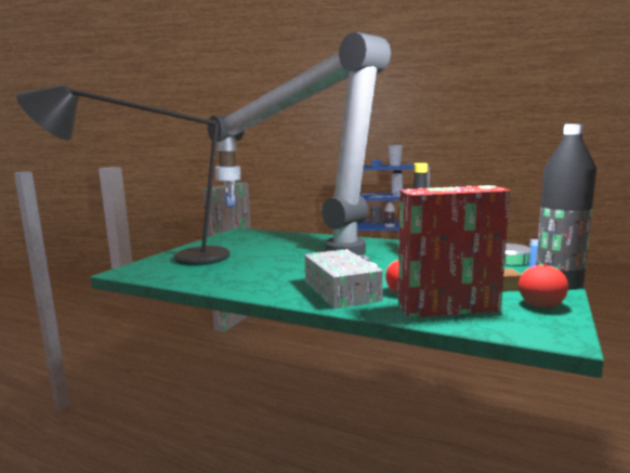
Depth-wise, point (513, 463) exceeds the box at (343, 278) by 0.687 m.
Point (538, 247) appears at a camera distance of 0.922 m.
In camera coordinates, the bottle at (567, 208) has a depth of 0.858 m.
The image puts point (427, 250) at a depth of 0.753 m.
In this photo, of point (359, 212) and point (214, 434), the one closer to the camera is point (359, 212).
Seen from the camera, point (468, 291) lies at a depth of 0.779 m.
